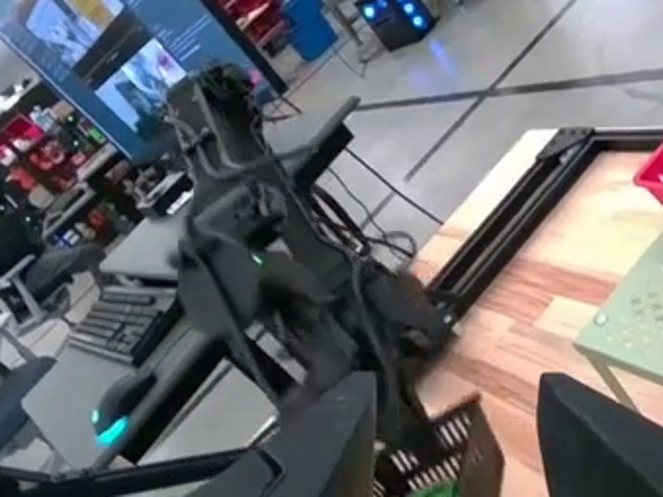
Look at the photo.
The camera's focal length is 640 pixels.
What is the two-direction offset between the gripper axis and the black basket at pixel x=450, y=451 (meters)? Right 0.027 meters, down 0.214 meters
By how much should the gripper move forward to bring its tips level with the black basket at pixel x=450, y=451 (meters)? Around 0.291 meters
